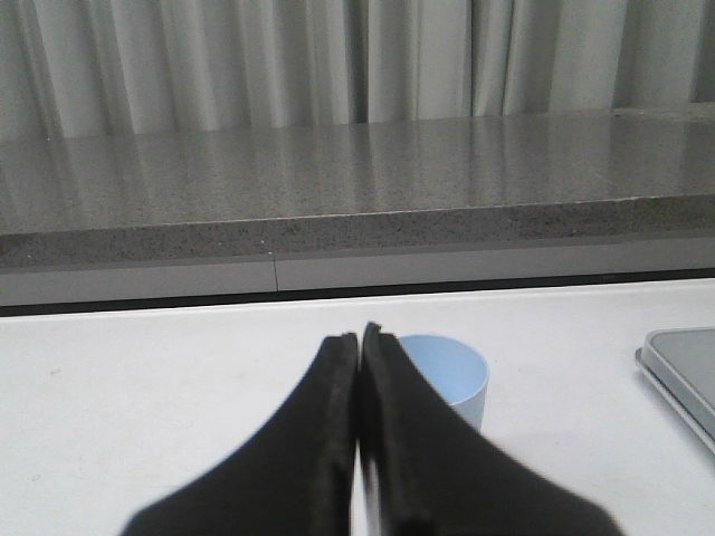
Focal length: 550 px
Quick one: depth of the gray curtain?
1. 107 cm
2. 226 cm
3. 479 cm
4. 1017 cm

1.

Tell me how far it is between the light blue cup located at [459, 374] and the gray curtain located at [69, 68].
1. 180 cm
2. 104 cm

2.

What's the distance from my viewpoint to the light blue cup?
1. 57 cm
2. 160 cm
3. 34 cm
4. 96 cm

3.

